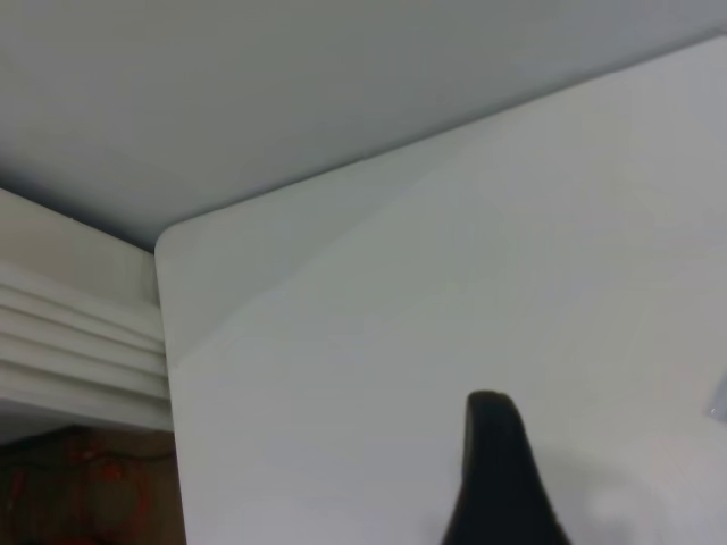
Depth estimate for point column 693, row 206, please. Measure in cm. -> The depth is 65.3 cm.
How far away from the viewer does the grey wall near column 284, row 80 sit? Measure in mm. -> The grey wall near column 284, row 80 sits about 644 mm away.
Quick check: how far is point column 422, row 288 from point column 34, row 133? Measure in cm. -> Just about 39.7 cm.
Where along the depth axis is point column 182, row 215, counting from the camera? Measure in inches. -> 33.6 in.
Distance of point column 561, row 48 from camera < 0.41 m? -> no
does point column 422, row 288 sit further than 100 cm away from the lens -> no
